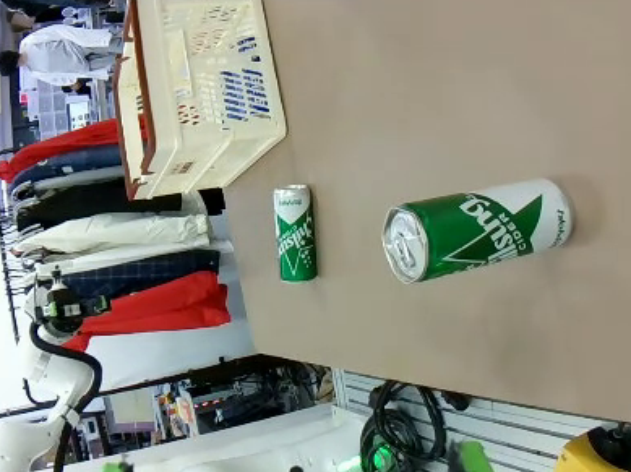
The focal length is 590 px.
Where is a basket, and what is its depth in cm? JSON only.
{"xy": [197, 80], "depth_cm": 80.0}
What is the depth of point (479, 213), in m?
0.360
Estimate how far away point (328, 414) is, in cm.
230.9
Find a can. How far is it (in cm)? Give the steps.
Position in the image: (448, 234)
Edges: (469, 193), (486, 264)
Apparent size = √((486 - 469)² + (264 - 193)²) = 73 px
Physical size ≈ 4.7 cm
Distance = focal length · physical size / apparent size = 590 · 4.7 / 73 = 38.0 cm
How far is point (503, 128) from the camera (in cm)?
44.2
